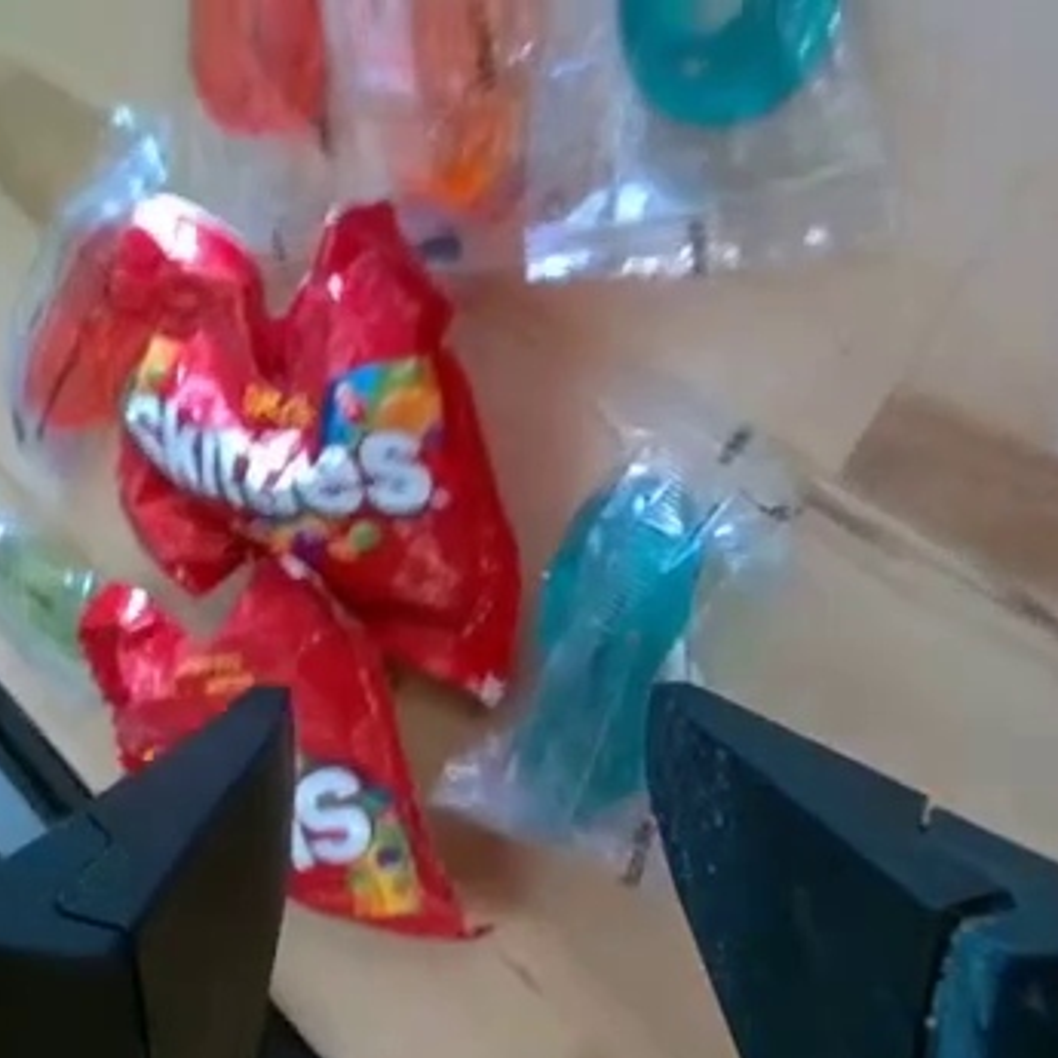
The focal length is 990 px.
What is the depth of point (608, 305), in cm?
12.8
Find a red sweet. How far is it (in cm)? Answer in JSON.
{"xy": [369, 878], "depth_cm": 14.8}
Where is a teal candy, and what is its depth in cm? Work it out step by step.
Position in the image: (719, 78)
Edges: (630, 64), (823, 64)
Span in pixels = 823 - 630 = 193 px
Physical span ≈ 2.2 cm
Distance from the camera = focal length × physical span / span in pixels = 990 × 2.2 / 193 = 11.3 cm
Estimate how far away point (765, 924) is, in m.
0.08
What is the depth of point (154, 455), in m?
0.16
